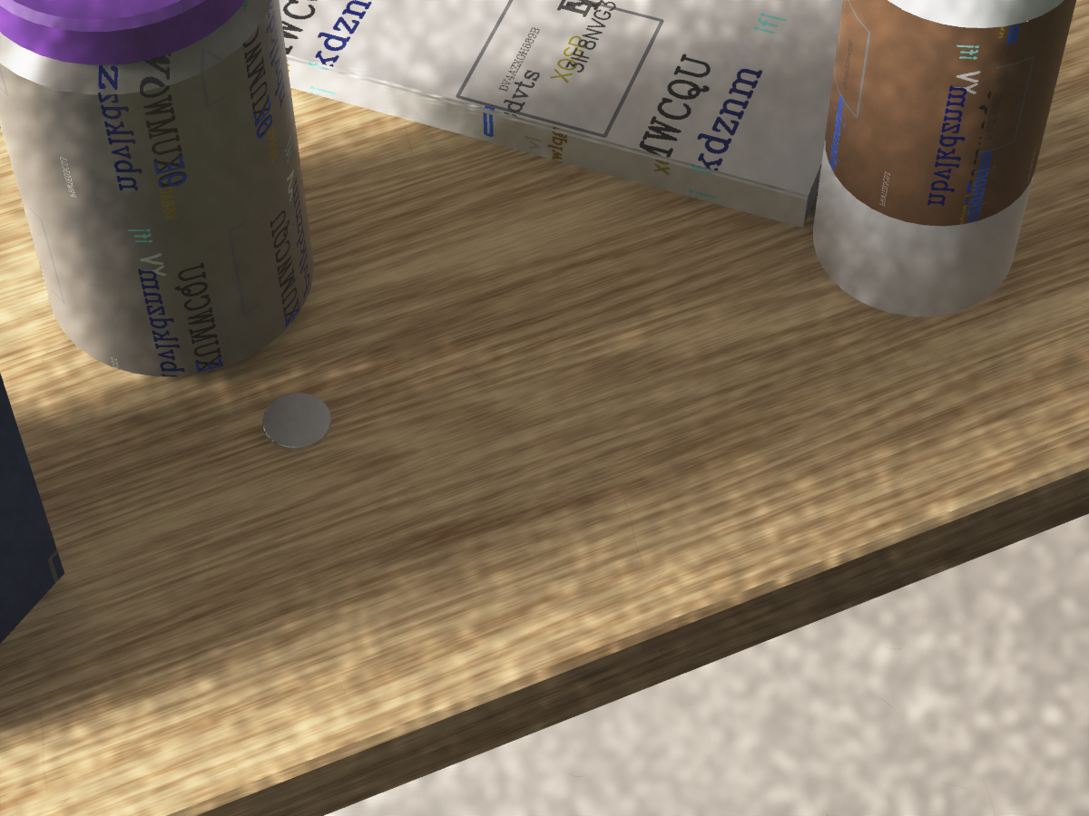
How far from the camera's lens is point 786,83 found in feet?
2.316

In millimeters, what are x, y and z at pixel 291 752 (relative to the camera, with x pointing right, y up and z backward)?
(-64, -88, -583)

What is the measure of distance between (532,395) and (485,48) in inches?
5.03

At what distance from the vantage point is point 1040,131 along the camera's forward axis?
0.625m

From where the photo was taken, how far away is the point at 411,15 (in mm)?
725

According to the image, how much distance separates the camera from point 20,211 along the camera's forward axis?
27.34 inches

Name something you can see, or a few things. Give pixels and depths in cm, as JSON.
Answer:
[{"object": "coin", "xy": [297, 422], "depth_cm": 64.4}]

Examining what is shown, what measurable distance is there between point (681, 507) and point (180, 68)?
0.181 meters

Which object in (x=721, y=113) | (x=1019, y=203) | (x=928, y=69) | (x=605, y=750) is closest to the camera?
(x=928, y=69)

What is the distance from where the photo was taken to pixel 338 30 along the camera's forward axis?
2.367ft

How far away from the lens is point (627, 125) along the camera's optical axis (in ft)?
2.283

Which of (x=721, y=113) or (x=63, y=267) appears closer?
(x=63, y=267)

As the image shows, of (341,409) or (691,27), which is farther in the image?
(691,27)

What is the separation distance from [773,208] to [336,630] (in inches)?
7.48

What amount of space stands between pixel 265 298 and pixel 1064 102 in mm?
262

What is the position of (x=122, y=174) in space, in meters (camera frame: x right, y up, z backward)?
(-0.107, 0.059, -0.581)

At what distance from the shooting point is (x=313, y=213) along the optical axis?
69.3 centimetres

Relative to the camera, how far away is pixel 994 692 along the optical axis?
150.9 cm
